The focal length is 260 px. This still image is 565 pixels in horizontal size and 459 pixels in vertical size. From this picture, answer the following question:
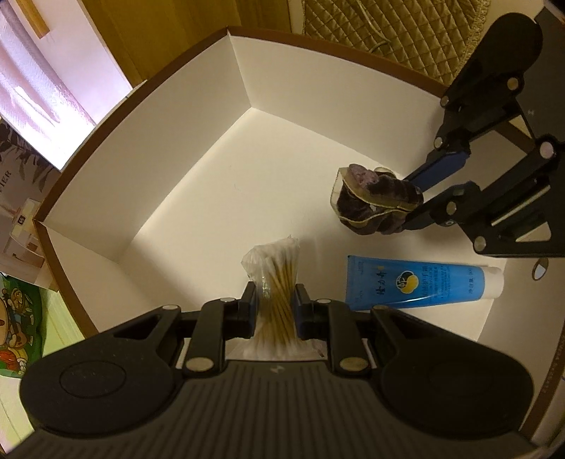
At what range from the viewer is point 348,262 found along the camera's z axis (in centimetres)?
20.3

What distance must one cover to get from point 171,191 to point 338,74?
194mm

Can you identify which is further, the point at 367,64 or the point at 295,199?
the point at 295,199

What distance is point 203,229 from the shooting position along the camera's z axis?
23.6 centimetres

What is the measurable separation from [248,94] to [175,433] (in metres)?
0.302

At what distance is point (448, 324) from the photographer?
171 millimetres

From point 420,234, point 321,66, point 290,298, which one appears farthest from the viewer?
point 420,234

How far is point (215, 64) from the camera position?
21.1cm

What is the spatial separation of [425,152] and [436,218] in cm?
8.7

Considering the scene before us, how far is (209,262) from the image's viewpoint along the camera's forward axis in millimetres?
222

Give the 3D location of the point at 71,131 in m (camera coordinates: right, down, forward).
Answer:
(-0.924, -0.421, 0.859)

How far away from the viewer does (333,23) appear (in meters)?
0.463

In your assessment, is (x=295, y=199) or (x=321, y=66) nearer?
(x=321, y=66)

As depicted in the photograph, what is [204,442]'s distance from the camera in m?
0.034

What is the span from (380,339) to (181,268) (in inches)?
7.48

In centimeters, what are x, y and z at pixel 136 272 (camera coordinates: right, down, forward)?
(-13.6, 4.5, 22.6)

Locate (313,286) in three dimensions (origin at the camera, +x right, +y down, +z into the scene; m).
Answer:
(0.028, 0.048, 0.202)

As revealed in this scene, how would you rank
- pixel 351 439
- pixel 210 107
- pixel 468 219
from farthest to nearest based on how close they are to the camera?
1. pixel 210 107
2. pixel 468 219
3. pixel 351 439

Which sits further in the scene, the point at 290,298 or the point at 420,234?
the point at 420,234

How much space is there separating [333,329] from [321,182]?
17.8cm

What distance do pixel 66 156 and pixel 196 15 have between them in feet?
3.241

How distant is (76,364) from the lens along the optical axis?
4.5cm

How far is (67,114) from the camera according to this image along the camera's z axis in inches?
31.08
